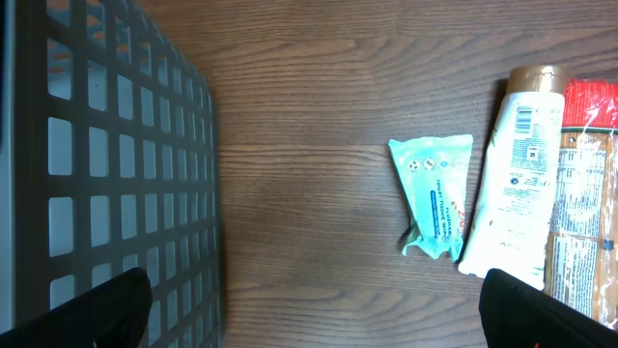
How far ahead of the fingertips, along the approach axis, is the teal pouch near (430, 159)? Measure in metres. 0.224 m
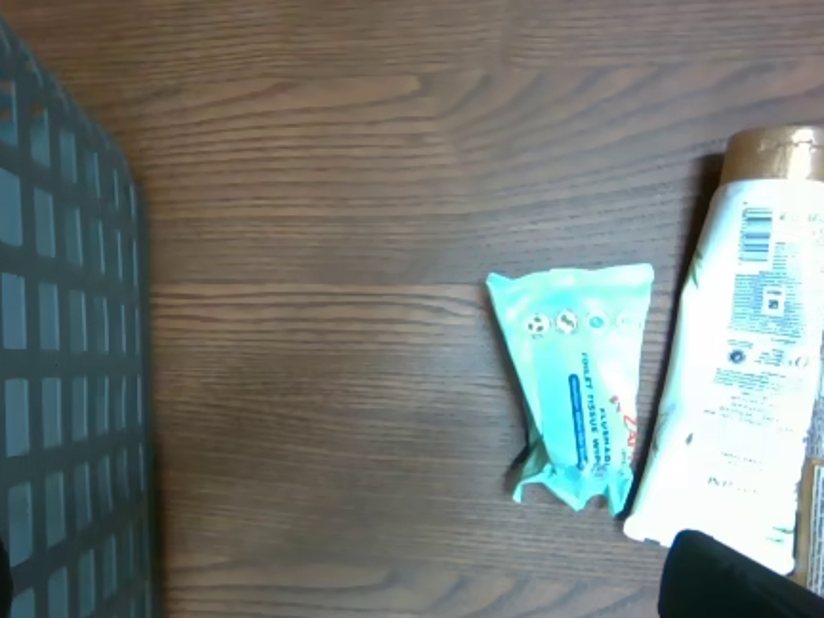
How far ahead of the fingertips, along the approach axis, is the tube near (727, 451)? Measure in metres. 0.177 m
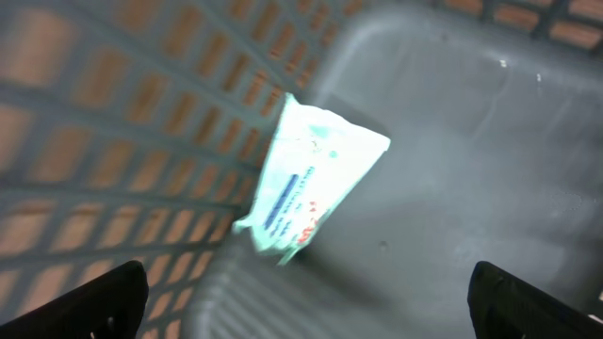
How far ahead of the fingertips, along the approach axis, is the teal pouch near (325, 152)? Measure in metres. 0.143 m
